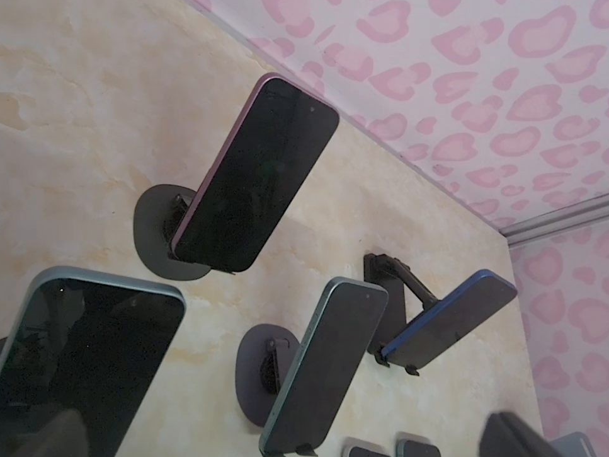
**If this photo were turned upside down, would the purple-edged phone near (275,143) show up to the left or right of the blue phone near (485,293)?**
right

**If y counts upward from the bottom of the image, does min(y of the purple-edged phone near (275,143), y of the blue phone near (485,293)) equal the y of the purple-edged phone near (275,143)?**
no

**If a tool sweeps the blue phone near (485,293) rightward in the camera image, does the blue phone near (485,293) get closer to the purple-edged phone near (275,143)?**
no

